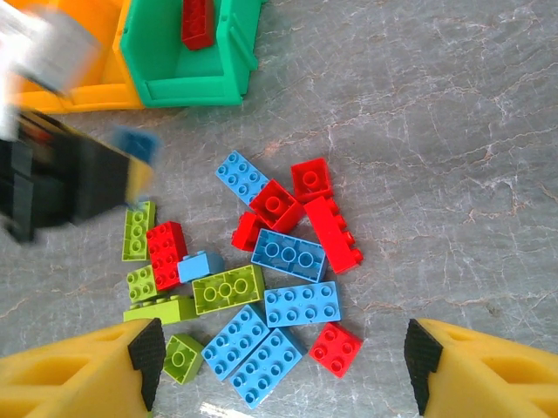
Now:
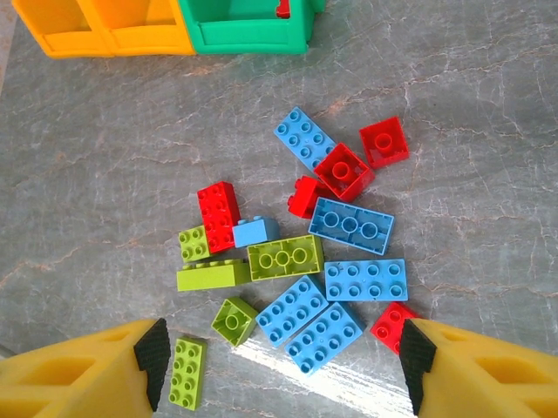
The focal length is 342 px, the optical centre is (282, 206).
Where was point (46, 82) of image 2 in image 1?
hidden
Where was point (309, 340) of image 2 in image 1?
[252, 369]
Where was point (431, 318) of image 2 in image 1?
[365, 336]
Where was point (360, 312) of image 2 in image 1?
[301, 337]
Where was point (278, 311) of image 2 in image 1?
[222, 342]
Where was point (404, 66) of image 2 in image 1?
[326, 112]
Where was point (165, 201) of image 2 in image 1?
[115, 245]
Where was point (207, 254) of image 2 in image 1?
[155, 293]
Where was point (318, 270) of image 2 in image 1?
[258, 298]
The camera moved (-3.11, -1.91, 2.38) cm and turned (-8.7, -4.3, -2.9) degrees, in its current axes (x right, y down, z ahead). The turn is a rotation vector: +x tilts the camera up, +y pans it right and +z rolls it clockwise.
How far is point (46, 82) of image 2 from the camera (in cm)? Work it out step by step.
Match in image 1: hidden, so can't triangulate
Depth by eye: about 48.6 cm
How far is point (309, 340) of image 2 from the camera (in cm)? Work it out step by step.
Match in image 1: (252, 369)
Lens distortion: small
Without the rotation = (252, 369) rotated by (8.7, 4.3, 2.9) degrees = (272, 308)
Parallax in x = 272 - 309 = -37 px
Pixels from centre = 272 - 282 = -10 px
Depth = (focal length * move right - pixels from centre * move ahead) / parallax = (342 * (-3.11) - (-10) * 2.38) / (-37) = (-1063.62 - (-23.8)) / (-37) = -1039.82 / (-37) = 28.1 cm
